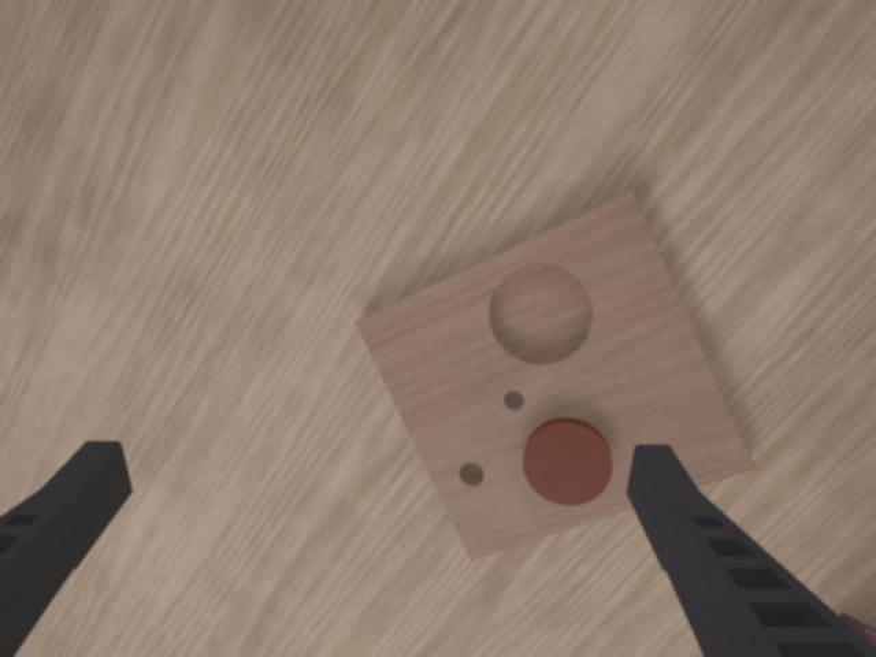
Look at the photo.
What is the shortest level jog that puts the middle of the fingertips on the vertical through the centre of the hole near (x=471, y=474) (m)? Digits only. 0.05
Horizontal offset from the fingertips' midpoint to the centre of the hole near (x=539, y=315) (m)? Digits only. 0.03
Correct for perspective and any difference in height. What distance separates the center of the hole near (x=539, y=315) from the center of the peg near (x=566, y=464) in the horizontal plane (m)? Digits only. 0.06
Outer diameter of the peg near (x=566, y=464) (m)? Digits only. 0.03
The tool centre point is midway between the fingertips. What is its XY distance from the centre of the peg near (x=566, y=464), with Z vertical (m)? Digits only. 0.06
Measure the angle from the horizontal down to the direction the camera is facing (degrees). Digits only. 74
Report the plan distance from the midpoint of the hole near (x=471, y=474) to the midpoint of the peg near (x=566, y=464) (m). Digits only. 0.04
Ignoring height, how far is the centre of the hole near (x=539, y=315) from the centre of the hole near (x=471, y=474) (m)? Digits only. 0.07
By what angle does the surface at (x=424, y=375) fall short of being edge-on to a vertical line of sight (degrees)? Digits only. 90
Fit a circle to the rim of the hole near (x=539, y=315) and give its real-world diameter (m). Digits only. 0.04
